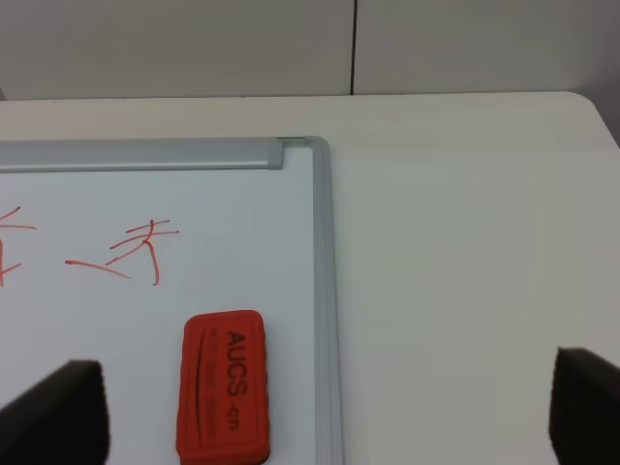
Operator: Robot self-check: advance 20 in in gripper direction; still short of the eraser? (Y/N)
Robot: N
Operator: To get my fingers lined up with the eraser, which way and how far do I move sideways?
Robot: Maybe 2.1 in to the left.
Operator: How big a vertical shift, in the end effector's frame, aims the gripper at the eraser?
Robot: Nudge it 6.4 in down.
